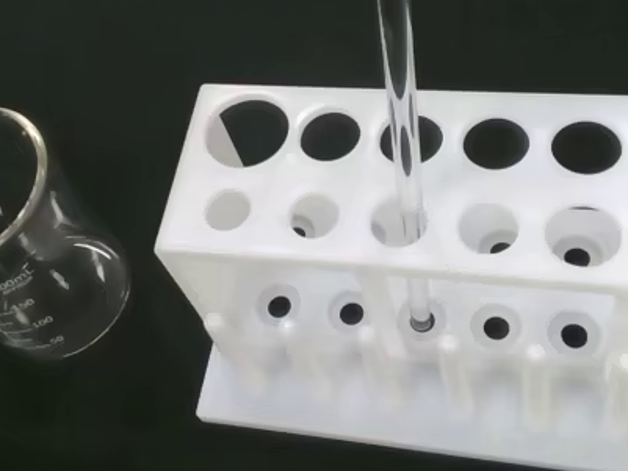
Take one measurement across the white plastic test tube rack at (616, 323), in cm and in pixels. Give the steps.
Real size ≈ 13.1 cm
Edges: (469, 456), (479, 95)
Size in pixels = √((479 − 469)² + (456 − 95)²) = 361 px
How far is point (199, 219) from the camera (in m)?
0.325
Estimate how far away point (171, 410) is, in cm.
38.2
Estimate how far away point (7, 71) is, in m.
0.503
